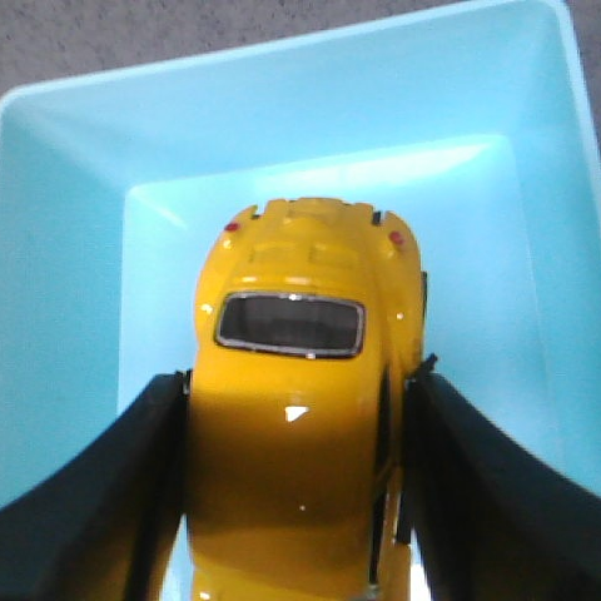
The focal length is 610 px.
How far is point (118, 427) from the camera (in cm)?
9.4
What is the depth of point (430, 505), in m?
0.100
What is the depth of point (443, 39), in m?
0.243
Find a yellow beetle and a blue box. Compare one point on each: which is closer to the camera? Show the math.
Yellow beetle: at (311, 294), depth ≈ 10.7 cm
Blue box: at (443, 115), depth ≈ 30.1 cm
Comparison: 10.7 < 30.1
Closer to the camera: yellow beetle
